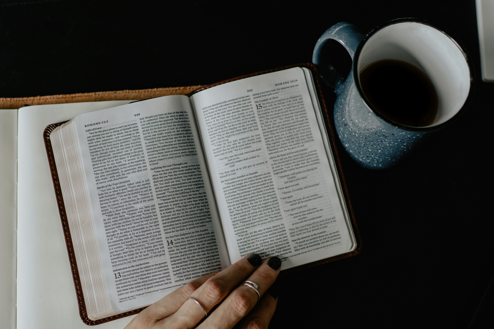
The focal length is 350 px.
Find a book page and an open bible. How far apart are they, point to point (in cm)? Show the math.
Book page: at (149, 199), depth: about 26.9 cm
Open bible: at (197, 187), depth: about 27.3 cm
Gap across the image: about 3.8 cm
Depth gap = 27.3 - 26.9 = 0.4 cm
Total distance = sqrt(gap across the image^2 + depth gap^2) = sqrt(3.8^2 + 0.4^2) = 3.8 cm
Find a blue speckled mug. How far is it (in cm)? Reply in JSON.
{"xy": [414, 51], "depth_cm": 23.3}
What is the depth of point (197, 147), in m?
0.277
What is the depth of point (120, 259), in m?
0.266
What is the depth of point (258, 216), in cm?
27.3
